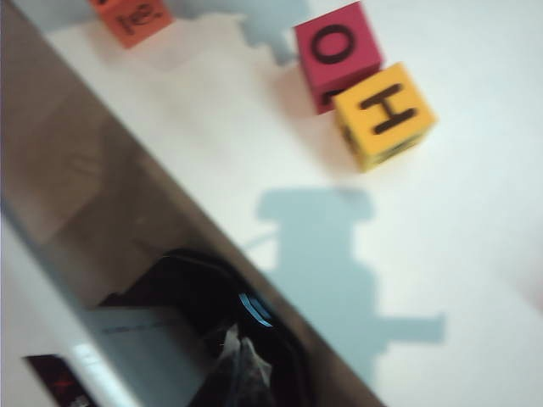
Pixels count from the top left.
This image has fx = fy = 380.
- distance camera the orange cube at pixel (128,16)
- 12.7 inches
- Which is farther out, point (27,71) or point (256,41)?
- Point (27,71)
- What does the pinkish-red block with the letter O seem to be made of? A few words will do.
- Possibly painted wood or foam
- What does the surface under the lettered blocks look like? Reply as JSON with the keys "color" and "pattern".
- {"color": "white", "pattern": "plain"}
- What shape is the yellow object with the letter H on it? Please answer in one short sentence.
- It is a cube.
